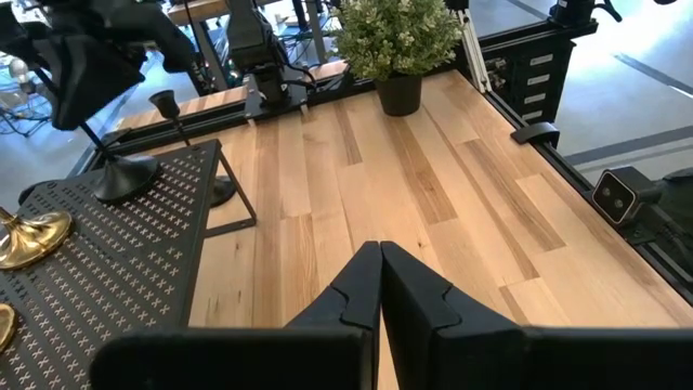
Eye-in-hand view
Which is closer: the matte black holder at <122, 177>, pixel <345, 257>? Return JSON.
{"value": "matte black holder at <122, 177>"}
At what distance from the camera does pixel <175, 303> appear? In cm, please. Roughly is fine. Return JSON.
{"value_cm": 25}
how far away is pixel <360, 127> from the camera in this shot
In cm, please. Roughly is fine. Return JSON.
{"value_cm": 64}
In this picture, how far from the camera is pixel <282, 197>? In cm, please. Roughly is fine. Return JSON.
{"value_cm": 54}
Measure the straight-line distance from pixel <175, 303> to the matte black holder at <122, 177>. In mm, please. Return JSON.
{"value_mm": 186}
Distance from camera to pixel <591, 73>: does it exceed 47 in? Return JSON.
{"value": true}
